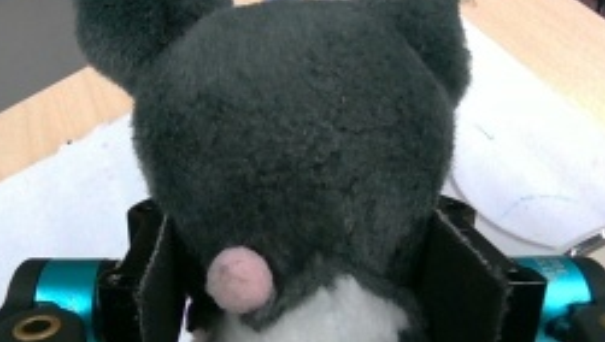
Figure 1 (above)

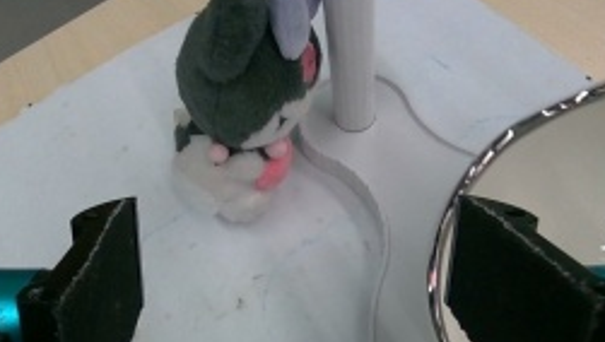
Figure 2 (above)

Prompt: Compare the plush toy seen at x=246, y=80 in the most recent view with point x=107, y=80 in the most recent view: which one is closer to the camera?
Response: the plush toy seen at x=246, y=80 in the most recent view

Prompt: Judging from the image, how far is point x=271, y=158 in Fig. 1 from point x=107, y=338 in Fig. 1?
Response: 37 millimeters

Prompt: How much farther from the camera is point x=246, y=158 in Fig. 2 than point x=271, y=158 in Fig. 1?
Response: 142 millimeters

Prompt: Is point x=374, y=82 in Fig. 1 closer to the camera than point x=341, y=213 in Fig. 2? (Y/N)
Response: Y

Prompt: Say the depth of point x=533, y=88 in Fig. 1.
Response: 309 millimeters

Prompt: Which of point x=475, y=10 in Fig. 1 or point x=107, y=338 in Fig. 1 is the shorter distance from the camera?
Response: point x=107, y=338 in Fig. 1

